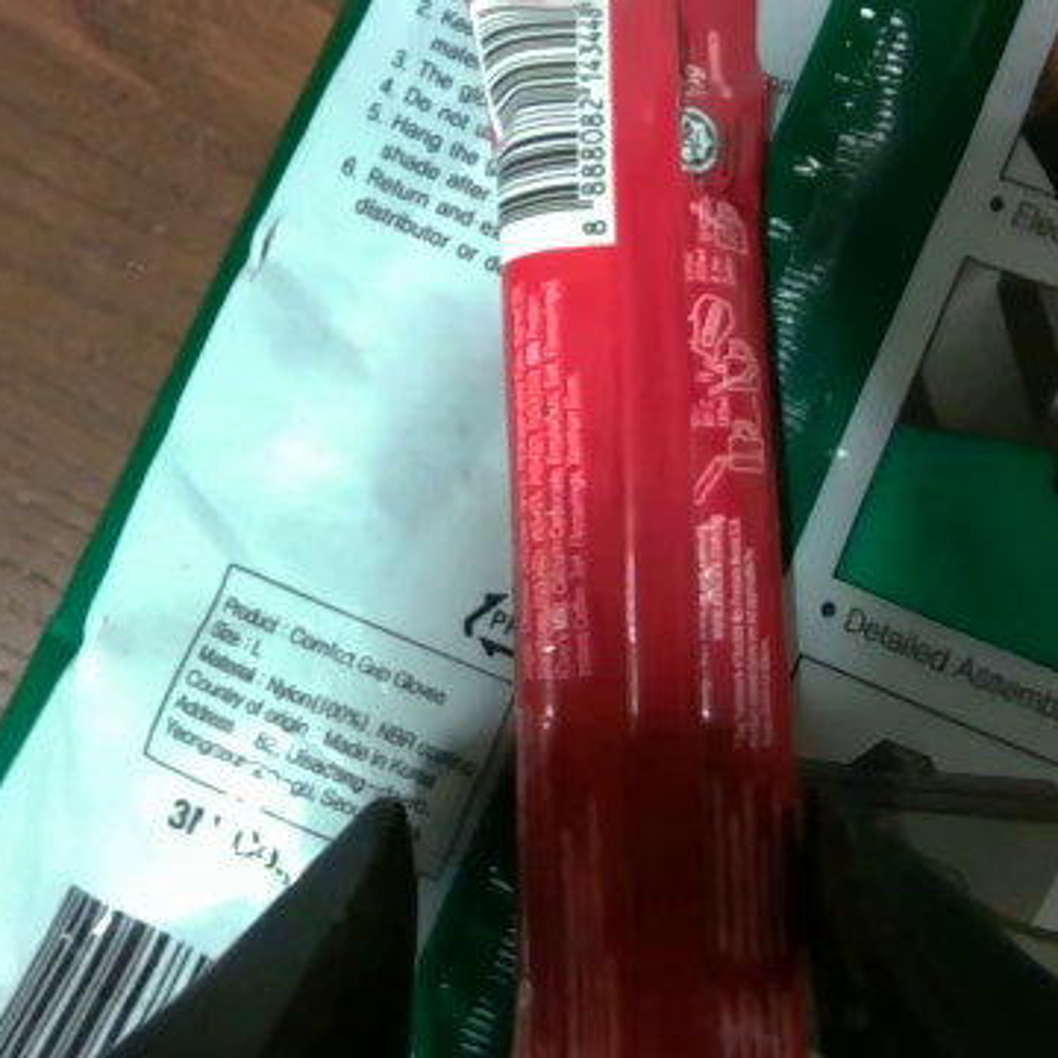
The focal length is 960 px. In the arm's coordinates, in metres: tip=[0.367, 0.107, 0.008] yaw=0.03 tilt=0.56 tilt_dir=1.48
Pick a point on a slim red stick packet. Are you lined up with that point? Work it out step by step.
Slim red stick packet: at (662, 959)
Going straight down, the gripper lands at: (582, 874)
Error right in the image ≈ 0.007 m
Error up in the image ≈ -0.007 m
Image right, in the arm's axes = (cos(yaw), sin(yaw)) = (cos(0.03), sin(0.03)) = (1.000, 0.030)
Image up, in the arm's axes = (-sin(yaw), cos(yaw)) = (-0.030, 1.000)
Move = error right * image right + error up * image up = 0.007 * (1.000, 0.030) + (-0.007) * (-0.030, 1.000) = (0.007, -0.007) m
New position = tip + move = (0.367, 0.107) + (0.007, -0.007) = (0.374, 0.100) m
Distance to move = sqrt(0.007^2 + (-0.007)^2) = 0.010 m
Lined up (within 0.02 m)? 0.010 < 0.02, so yes
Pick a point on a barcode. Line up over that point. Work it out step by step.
Barcode: at (565, 127)
Going straight down, the gripper lands at: (582, 874)
Error right in the image ≈ -0.003 m
Error up in the image ≈ 0.075 m
Image right, in the arm's axes = (cos(yaw), sin(yaw)) = (cos(0.03), sin(0.03)) = (1.000, 0.030)
Image up, in the arm's axes = (-sin(yaw), cos(yaw)) = (-0.030, 1.000)
Move = error right * image right + error up * image up = -0.003 * (1.000, 0.030) + 0.075 * (-0.030, 1.000) = (-0.005, 0.075) m
New position = tip + move = (0.367, 0.107) + (-0.005, 0.075) = (0.362, 0.182) m
Distance to move = sqrt((-0.005)^2 + 0.075^2) = 0.075 m
Lined up before moving (within 0.02 m)? 0.075 >= 0.02, so no
